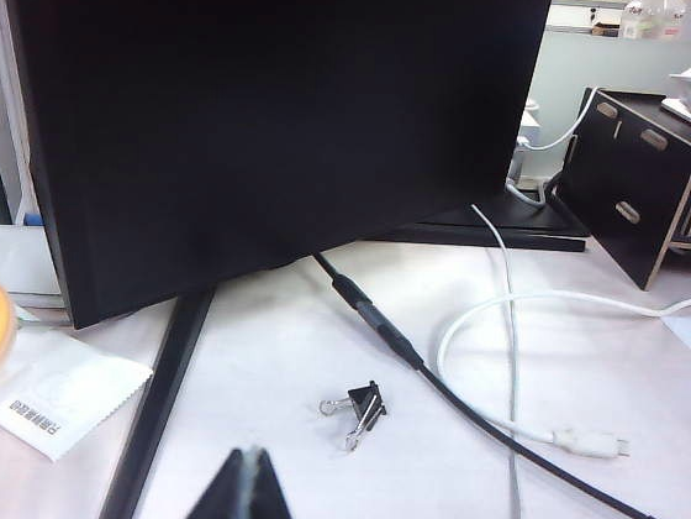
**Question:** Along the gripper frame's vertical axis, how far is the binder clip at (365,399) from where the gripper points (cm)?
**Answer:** down 14.4

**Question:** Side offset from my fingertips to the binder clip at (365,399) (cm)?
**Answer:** right 4.0

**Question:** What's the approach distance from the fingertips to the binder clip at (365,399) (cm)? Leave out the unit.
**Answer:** 16.3

